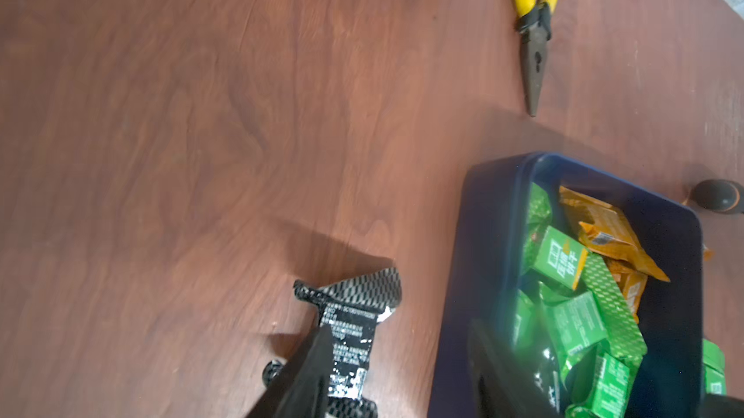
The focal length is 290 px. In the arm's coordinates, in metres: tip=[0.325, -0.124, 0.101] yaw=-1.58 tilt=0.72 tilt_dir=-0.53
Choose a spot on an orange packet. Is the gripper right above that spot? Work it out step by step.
Orange packet: at (606, 233)
Where the gripper would land: (355, 285)
Offset right in the image ≈ 0.188 m
Offset up in the image ≈ 0.020 m
Image right, in the arm's axes = (cos(yaw), sin(yaw)) = (cos(-1.58), sin(-1.58)) = (-0.009, -1.000)
Image up, in the arm's axes = (-sin(yaw), cos(yaw)) = (1.000, -0.009)
Move = offset right * image right + offset up * image up = 0.188 * (-0.009, -1.000) + 0.020 * (1.000, -0.009) = (0.018, -0.188) m
Target = tip + move = (0.325, -0.124) + (0.018, -0.188) = (0.343, -0.312) m
Distance to move = sqrt(0.018^2 + (-0.188)^2) = 0.189 m
Lined up (within 0.02 m)? 0.189 >= 0.02, so no
